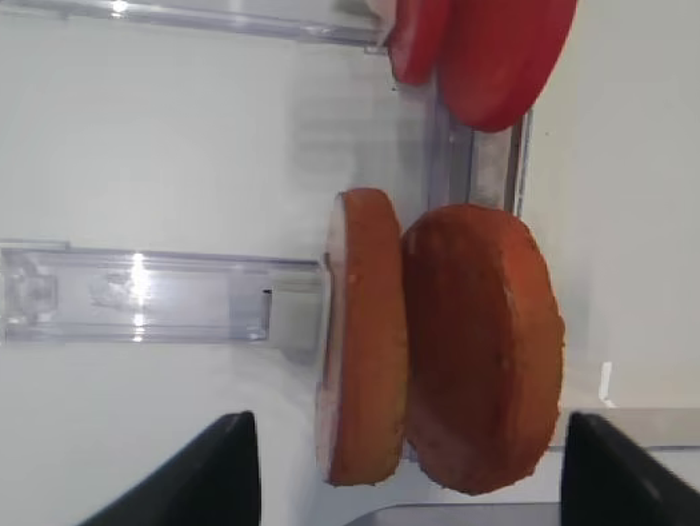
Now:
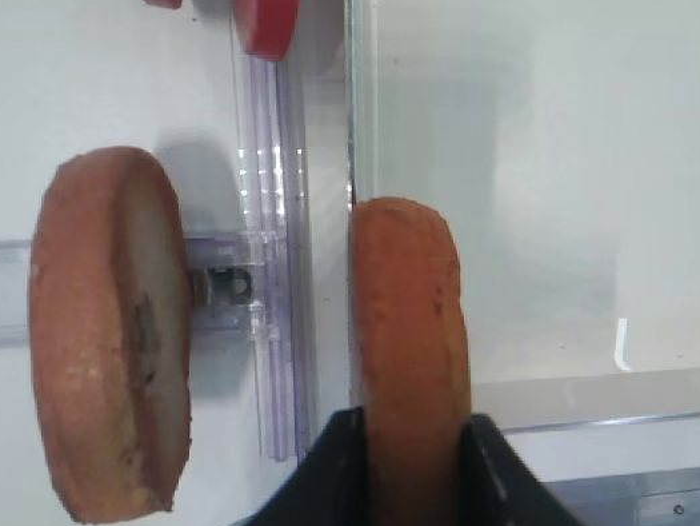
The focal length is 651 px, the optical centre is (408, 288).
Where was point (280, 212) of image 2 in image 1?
hidden
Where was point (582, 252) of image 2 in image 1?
[680, 305]
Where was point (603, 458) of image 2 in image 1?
hidden
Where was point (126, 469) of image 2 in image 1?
[393, 438]
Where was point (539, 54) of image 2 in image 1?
[661, 137]
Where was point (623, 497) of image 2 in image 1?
hidden
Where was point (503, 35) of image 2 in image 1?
[634, 120]
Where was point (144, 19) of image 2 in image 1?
[355, 85]
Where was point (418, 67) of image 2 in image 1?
[563, 140]
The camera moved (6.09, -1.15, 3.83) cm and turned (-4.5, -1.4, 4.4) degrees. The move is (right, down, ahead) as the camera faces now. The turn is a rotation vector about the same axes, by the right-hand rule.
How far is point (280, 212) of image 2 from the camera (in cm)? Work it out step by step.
Match in image 1: hidden, so can't triangulate
Estimated depth ≈ 22.4 cm
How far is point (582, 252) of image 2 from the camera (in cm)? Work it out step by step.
Match in image 1: (680, 305)
Lens distortion: small
With the camera's turn undone = (680, 305) rotated by (4.5, 1.4, -4.4) degrees = (698, 232)
Disparity in x = 698 - 582 = 116 px
Pixels from centre = 698 - 408 = 290 px
Depth = (focal length × move right - pixels from centre × move ahead) / disparity = (651 × 6.09 - 290 × 3.83) / 116 = (3964.59 - 1110.7) / 116 = 2853.89 / 116 = 24.6 cm
